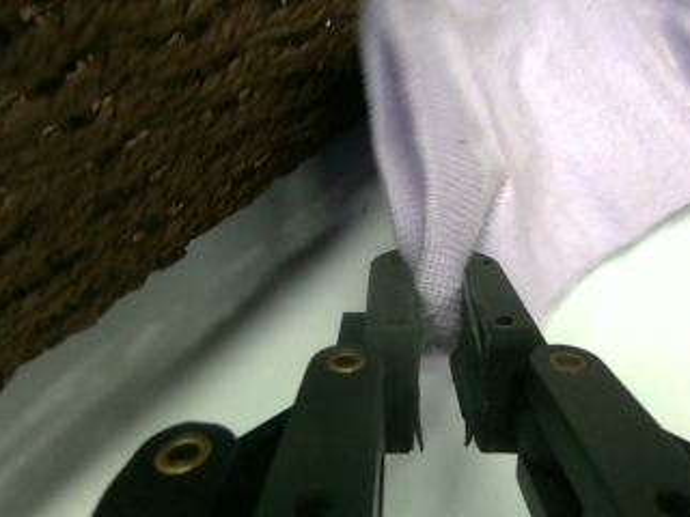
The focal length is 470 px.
Q1. Work out which of the point at 363,393 and the sock at 576,119 is closer to the camera.
a. the point at 363,393 b. the sock at 576,119
A1. a. the point at 363,393

Q2. Judge whether the point at 35,492 lies more than 0.06 m away from the camera.
a. Yes b. No
A2. a. Yes

Q3. Please tell me whether the point at 684,24 or the point at 464,380 is farther from the camera.
a. the point at 684,24 b. the point at 464,380
A3. a. the point at 684,24

Q4. I want the one farther from the camera, the point at 507,373 or the point at 162,177.
a. the point at 507,373 b. the point at 162,177
A4. b. the point at 162,177

Q5. Give the depth of the point at 428,360 relative to the camera.
a. 0.25 m b. 0.05 m c. 0.11 m d. 0.54 m
A5. c. 0.11 m

